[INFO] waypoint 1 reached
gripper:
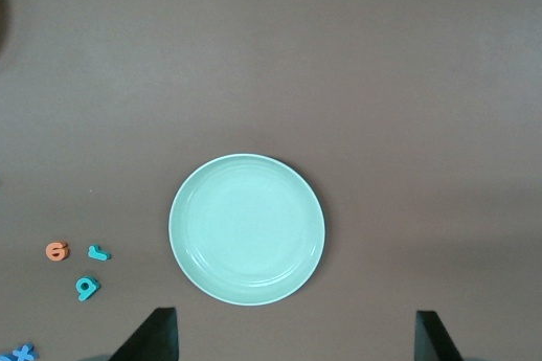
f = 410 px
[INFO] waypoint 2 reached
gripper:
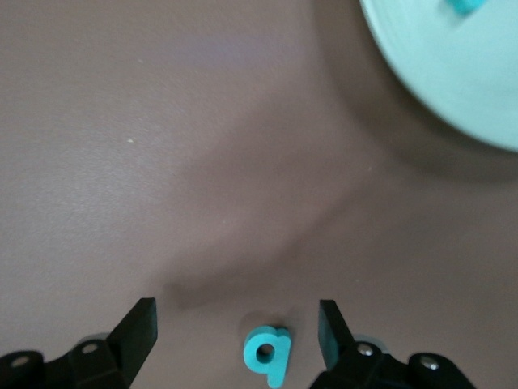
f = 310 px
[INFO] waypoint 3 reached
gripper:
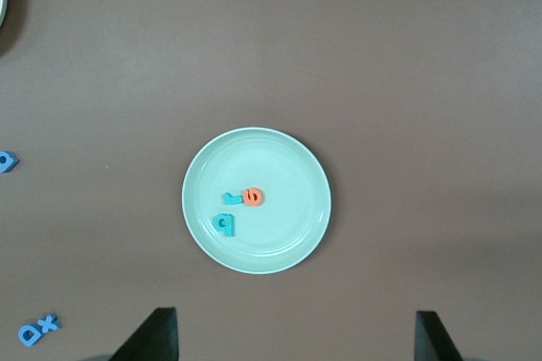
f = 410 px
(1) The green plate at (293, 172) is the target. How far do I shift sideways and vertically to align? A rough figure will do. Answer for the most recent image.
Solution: Left 0.03 m and up 0.02 m
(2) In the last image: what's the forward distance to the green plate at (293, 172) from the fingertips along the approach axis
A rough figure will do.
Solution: Roughly 0.39 m
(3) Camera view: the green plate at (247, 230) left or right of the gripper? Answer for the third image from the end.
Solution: Left
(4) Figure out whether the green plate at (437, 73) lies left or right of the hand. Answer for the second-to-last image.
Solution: Right
